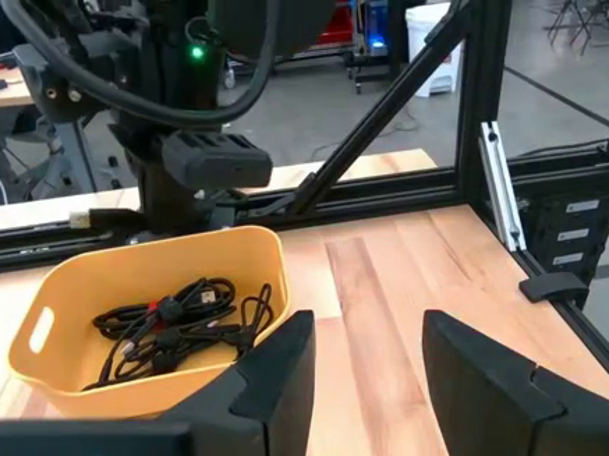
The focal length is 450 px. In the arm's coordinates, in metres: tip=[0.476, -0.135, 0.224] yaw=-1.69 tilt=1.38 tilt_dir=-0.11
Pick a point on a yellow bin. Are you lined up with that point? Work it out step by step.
Yellow bin: pixel (130, 274)
Where the gripper would land if lowered vertically: below the image
Error right in the image ~ -0.210 m
Error up in the image ~ 0.271 m
Image right, in the arm's axes = (cos(yaw), sin(yaw)) = (cos(-1.69), sin(-1.69)) = (-0.119, -0.993)
Image up, in the arm's axes = (-sin(yaw), cos(yaw)) = (0.993, -0.119)
Move = error right * image right + error up * image up = -0.210 * (-0.119, -0.993) + 0.271 * (0.993, -0.119) = (0.294, 0.176) m
Target = tip + move = (0.476, -0.135) + (0.294, 0.176) = (0.770, 0.041) m
Length of the move = sqrt(0.294**2 + 0.176**2) = 0.343 m
Lined up (within 0.02 m)? 0.343 >= 0.02, so no
